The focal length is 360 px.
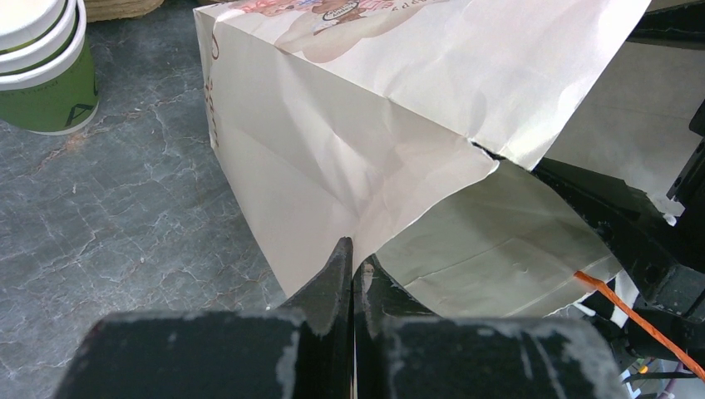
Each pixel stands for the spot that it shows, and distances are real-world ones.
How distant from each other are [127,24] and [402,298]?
13.83 inches

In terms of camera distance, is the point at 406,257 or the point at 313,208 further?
the point at 406,257

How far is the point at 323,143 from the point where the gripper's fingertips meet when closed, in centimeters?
4.5

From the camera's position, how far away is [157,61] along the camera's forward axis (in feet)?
1.020

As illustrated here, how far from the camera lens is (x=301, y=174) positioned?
16.8cm

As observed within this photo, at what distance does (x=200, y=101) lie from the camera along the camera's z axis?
12.61 inches

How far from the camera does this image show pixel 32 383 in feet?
0.781

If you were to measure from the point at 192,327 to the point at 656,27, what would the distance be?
8.18 inches

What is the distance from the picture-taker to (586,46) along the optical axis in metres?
0.100

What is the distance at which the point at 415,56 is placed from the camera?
0.127 metres

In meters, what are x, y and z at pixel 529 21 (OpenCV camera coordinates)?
(0.052, -0.055, 0.109)

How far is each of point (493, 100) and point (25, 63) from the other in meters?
0.214

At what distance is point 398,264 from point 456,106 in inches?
4.59

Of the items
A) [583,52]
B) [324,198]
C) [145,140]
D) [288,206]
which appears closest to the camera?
[583,52]

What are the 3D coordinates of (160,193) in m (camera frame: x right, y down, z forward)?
(-0.161, -0.006, 0.292)

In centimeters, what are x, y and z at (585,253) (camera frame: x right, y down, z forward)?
(12.5, 2.9, 19.6)

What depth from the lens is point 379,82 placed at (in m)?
0.129

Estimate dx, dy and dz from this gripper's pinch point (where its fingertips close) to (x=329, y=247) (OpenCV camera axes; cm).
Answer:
(-1.1, 0.2, 0.7)

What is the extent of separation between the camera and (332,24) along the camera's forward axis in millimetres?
165

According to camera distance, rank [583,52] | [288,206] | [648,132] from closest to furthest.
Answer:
[583,52]
[288,206]
[648,132]

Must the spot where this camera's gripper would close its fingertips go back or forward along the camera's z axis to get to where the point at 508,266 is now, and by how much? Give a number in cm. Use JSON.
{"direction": "forward", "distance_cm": 5.2}

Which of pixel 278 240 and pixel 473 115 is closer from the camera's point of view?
pixel 473 115

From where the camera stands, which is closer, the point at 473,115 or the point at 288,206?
the point at 473,115

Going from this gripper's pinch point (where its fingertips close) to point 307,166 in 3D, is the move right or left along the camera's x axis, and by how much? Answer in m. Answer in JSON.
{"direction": "left", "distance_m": 0.021}

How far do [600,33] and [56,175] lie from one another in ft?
1.104

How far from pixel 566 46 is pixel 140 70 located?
32.4cm

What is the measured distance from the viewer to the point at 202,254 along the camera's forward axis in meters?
0.296
